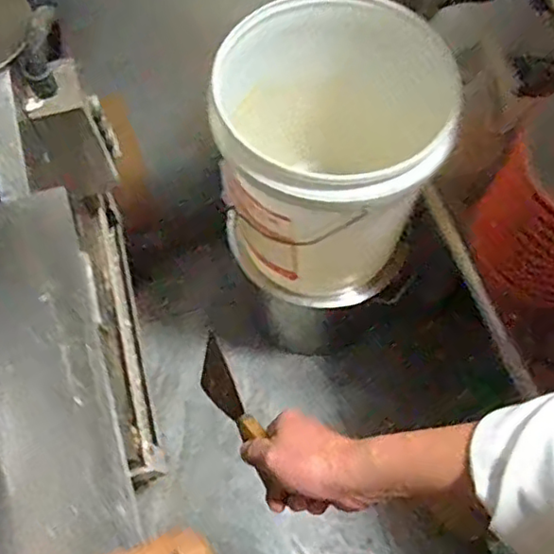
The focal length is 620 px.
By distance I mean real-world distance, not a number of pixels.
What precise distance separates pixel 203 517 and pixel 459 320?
579 millimetres

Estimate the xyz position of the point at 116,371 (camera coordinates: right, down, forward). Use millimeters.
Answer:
(-214, 126, 837)

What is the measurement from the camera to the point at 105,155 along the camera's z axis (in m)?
0.797

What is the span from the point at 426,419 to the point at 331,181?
1.939ft

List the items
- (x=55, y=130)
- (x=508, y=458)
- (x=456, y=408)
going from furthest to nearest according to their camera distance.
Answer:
(x=456, y=408), (x=55, y=130), (x=508, y=458)

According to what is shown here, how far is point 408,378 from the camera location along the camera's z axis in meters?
1.118

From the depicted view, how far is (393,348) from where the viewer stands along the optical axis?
111.6cm

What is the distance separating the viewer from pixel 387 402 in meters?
1.150

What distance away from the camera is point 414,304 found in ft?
3.488

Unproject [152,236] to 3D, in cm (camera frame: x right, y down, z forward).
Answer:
(-23.3, -7.5, 117.3)

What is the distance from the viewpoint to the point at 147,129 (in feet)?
3.590

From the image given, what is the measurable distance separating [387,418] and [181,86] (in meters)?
0.697

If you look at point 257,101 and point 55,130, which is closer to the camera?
point 55,130

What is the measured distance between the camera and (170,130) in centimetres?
109.4

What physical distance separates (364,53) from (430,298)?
0.417 metres

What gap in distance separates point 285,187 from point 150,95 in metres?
0.455

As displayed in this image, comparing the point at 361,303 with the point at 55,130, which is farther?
the point at 361,303

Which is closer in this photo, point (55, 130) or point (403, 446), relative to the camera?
point (403, 446)

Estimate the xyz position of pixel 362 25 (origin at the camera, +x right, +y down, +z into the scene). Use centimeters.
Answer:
(11.0, -32.3, 79.6)

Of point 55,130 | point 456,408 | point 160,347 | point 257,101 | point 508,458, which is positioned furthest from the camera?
point 160,347

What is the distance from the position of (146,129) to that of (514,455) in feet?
2.944

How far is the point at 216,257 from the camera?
3.891 ft

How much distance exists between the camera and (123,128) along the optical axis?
1.091 m
